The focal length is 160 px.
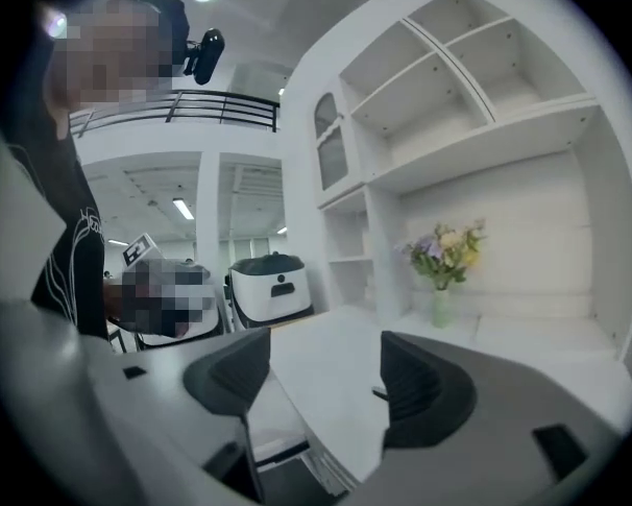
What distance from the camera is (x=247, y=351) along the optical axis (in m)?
0.068

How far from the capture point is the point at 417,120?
1.565ft

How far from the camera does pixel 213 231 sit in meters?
1.452

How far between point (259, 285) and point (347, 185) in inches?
29.72

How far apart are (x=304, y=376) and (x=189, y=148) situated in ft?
7.458

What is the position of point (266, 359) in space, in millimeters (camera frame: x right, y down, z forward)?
(-31, 66, 85)

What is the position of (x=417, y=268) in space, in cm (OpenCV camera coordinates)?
(33.3, 5.2, 45.8)

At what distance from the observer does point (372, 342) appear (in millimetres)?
412

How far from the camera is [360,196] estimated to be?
1.888 ft

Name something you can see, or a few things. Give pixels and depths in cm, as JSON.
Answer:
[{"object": "bare desk", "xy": [331, 344], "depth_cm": 43.9}]

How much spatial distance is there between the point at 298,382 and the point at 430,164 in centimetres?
65.7

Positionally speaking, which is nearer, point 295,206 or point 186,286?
point 186,286

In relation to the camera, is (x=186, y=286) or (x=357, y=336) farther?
(x=186, y=286)

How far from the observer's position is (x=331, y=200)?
65.6cm

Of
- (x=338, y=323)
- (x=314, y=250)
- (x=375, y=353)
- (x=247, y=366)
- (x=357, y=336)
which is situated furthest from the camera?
(x=314, y=250)

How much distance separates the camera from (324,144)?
650 mm

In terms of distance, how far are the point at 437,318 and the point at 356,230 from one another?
1.871ft

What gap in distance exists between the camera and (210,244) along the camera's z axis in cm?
142.3
